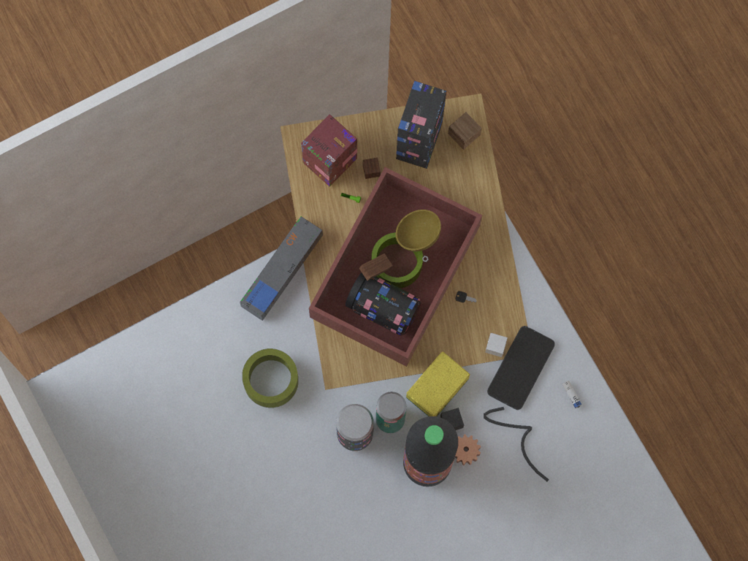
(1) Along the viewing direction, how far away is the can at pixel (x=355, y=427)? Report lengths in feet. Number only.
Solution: 10.6
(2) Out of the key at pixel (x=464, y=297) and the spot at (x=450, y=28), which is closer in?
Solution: key at pixel (x=464, y=297)
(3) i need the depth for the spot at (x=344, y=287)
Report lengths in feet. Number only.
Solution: 11.2
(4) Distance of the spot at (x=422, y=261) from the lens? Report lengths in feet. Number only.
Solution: 11.1
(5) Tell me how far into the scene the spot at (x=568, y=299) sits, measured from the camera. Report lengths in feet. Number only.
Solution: 14.0
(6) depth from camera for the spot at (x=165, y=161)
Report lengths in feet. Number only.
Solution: 12.1
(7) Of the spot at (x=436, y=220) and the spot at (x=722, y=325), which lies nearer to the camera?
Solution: spot at (x=436, y=220)
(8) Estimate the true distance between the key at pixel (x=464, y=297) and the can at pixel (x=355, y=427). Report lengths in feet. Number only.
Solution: 1.1
